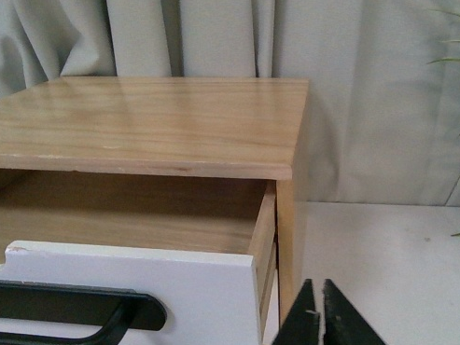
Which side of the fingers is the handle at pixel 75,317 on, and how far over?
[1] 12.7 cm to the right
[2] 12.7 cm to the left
2
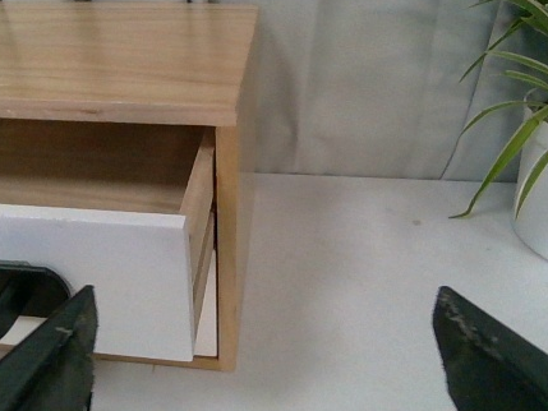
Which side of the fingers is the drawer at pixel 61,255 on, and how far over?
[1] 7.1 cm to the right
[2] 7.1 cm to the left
2
